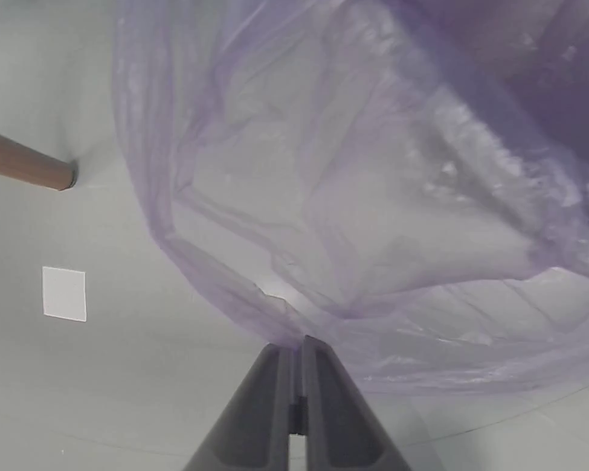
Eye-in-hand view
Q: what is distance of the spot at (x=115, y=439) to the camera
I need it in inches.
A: That's 11.6 in.
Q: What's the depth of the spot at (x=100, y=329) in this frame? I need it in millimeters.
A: 283 mm or so.
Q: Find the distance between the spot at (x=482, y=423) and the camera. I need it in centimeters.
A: It's 34.4 cm away.
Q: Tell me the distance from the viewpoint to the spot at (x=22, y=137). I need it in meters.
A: It's roughly 0.256 m from the lens.
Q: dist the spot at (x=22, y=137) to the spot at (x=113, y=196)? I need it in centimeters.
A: It comes to 13.3 cm.
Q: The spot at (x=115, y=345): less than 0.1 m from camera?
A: no
